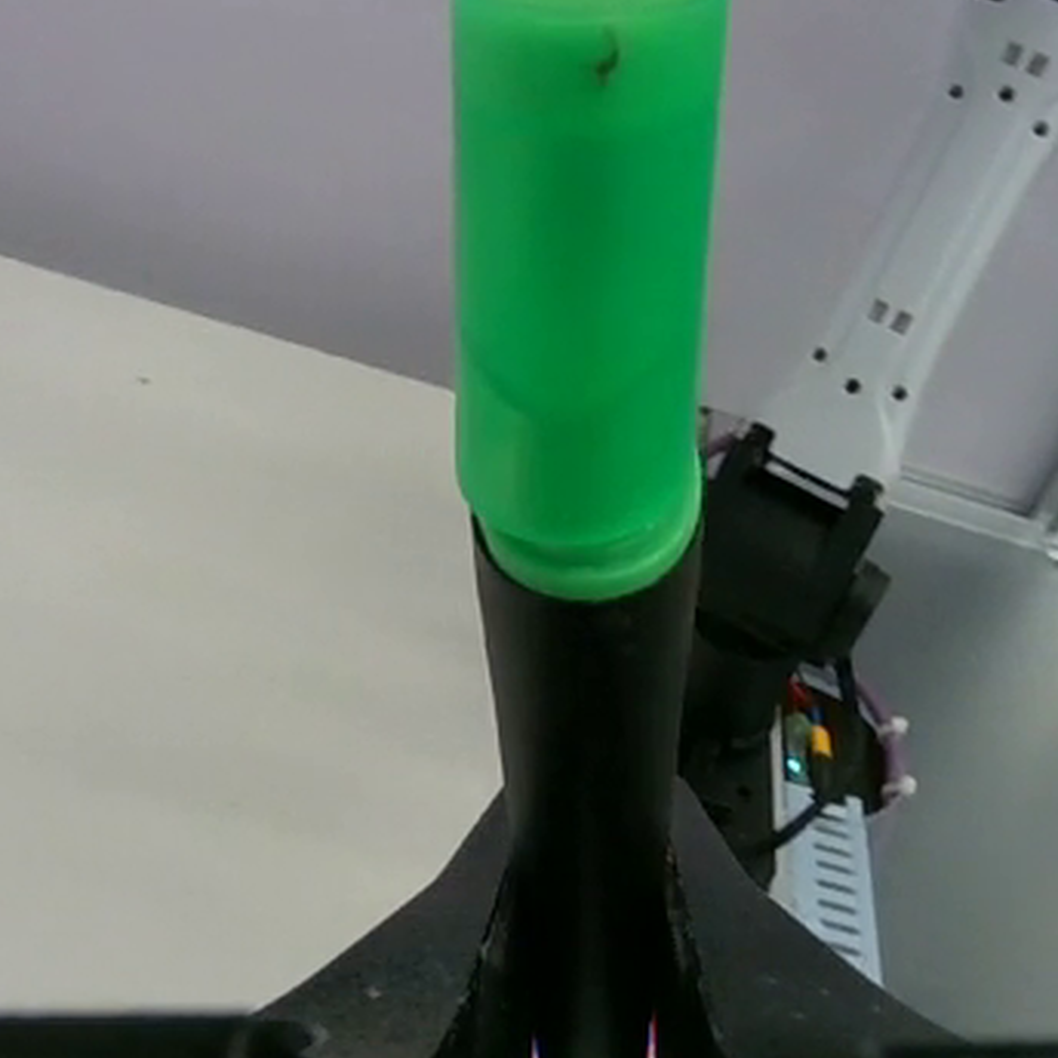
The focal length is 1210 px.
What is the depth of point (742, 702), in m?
0.528
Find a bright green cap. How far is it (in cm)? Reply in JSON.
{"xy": [588, 35], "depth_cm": 5.6}
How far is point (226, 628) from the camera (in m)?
0.535
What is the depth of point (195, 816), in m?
0.459
